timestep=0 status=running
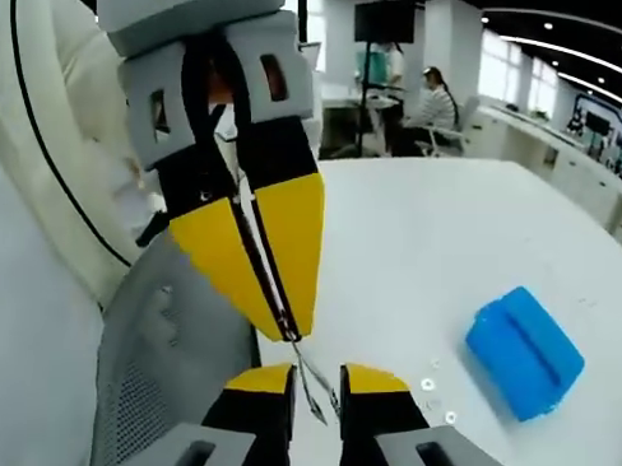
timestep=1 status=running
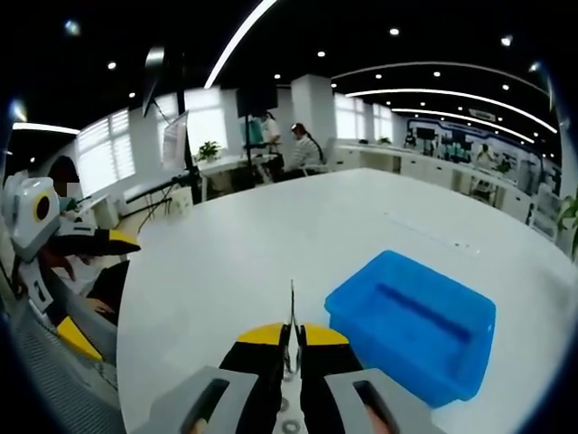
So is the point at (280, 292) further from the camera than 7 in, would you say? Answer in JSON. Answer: {"estimate": true}
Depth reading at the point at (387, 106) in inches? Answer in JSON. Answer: {"estimate_in": 186.4}
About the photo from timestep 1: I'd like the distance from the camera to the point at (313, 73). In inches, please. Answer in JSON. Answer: {"estimate_in": 124.5}
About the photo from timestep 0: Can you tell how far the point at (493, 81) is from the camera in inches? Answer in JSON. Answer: {"estimate_in": 145.6}
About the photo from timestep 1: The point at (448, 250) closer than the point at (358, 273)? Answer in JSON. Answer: {"estimate": false}
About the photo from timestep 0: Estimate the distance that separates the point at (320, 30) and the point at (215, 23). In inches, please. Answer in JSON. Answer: {"estimate_in": 192.7}
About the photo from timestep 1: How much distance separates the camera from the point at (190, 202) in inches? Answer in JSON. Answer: {"estimate_in": 21.2}
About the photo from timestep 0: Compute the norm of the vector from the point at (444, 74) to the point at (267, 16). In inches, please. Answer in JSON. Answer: {"estimate_in": 177.3}
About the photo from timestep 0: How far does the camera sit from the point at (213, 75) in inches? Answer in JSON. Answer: {"estimate_in": 3.6}
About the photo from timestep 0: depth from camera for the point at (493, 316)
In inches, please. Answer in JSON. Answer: {"estimate_in": 12.2}
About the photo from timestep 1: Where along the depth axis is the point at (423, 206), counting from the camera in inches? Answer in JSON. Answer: {"estimate_in": 18.8}
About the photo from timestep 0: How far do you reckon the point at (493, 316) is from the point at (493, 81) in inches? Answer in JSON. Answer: {"estimate_in": 221.5}
